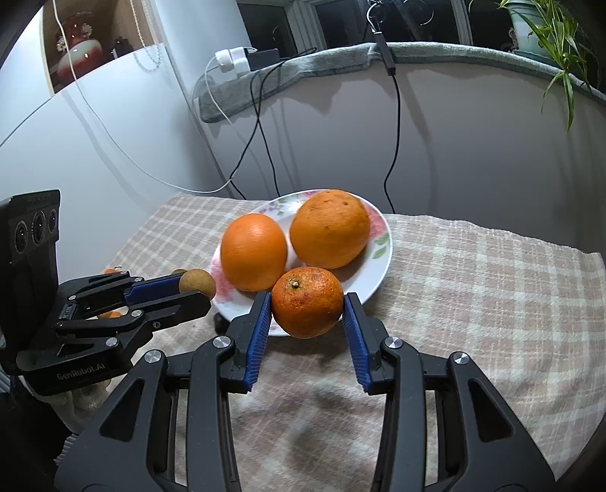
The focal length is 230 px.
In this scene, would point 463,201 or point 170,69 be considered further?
point 170,69

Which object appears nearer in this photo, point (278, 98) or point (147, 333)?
point (147, 333)

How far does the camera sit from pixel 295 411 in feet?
0.441

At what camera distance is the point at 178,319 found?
118 mm

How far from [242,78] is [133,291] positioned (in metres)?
0.423

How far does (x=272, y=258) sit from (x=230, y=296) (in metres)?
0.054

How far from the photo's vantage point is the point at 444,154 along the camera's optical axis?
0.303 meters

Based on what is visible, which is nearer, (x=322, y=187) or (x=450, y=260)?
(x=450, y=260)

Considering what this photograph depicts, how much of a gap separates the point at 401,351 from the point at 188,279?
0.438 ft

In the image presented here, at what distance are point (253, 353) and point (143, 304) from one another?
87mm

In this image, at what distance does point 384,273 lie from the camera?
0.543 ft

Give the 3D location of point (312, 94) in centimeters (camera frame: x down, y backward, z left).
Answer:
(-24.5, -34.3, -1.3)

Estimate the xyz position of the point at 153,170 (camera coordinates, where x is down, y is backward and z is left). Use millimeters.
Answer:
(-160, -449, 354)

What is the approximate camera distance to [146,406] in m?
0.041

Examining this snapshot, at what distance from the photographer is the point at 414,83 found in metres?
0.250

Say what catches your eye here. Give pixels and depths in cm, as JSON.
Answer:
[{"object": "small mandarin", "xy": [308, 301], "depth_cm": 10.4}, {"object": "brown fruit", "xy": [197, 284], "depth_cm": 14.0}]

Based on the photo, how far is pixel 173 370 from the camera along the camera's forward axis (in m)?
0.063

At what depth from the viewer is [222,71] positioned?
37.1 cm
